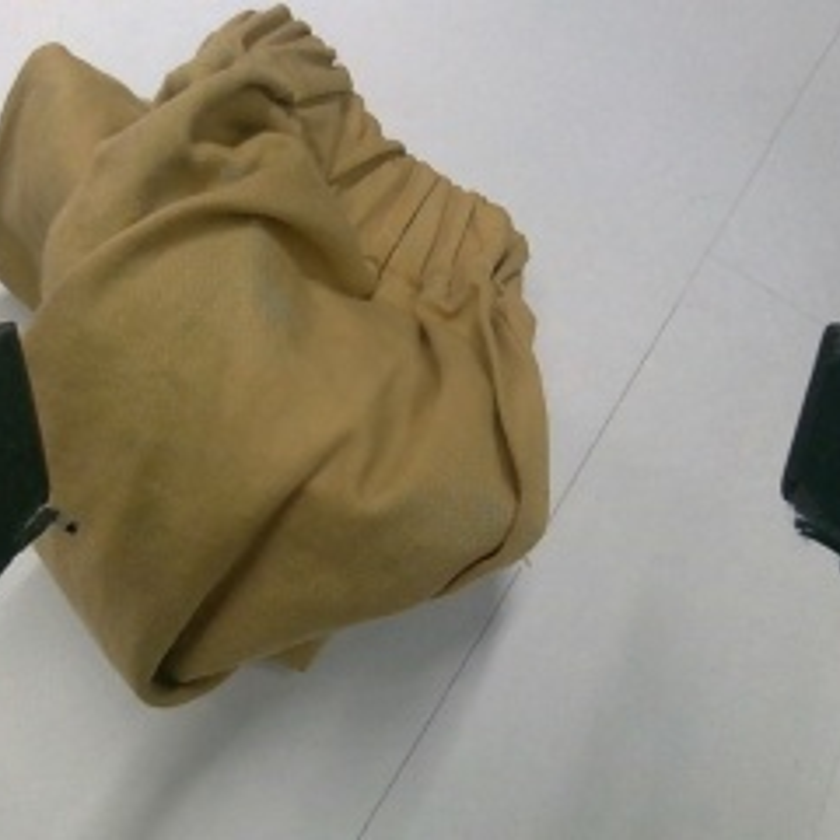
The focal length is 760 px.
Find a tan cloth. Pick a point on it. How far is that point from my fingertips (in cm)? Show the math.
Where the fingertips would meet: at (394, 387), depth ≈ 10.8 cm
Tan cloth: at (285, 376), depth ≈ 12.3 cm
Ahead = object depth − fingertip depth = 12.3 − 10.8 = 1.5 cm
Right of the fingertips ≈ -1.7 cm
Down from the fingertips ≈ -0.3 cm
Total distance = √(ahead² + right² + down²) = √(1.5² + (-1.7)² + (-0.3)²) = 2.3 cm
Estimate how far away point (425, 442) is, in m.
0.131
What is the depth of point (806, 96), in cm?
30.4
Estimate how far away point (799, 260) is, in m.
0.265
